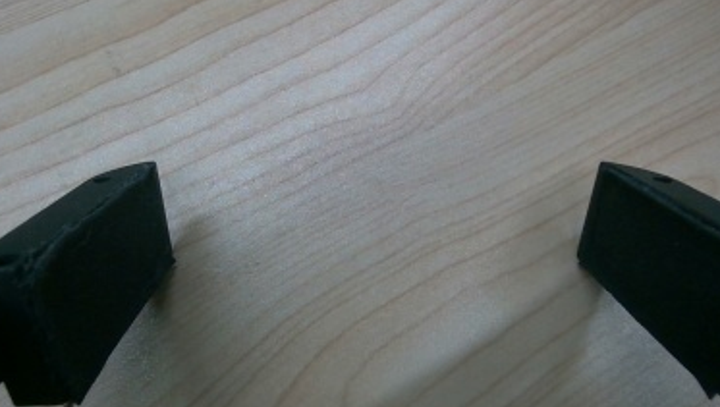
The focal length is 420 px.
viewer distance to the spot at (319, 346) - 0.098 m
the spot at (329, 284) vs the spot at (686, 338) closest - the spot at (686, 338)
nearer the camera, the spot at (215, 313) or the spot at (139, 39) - the spot at (215, 313)
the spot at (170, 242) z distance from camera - 0.101 m
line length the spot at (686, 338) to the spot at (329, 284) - 0.069 m
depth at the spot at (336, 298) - 0.101 m
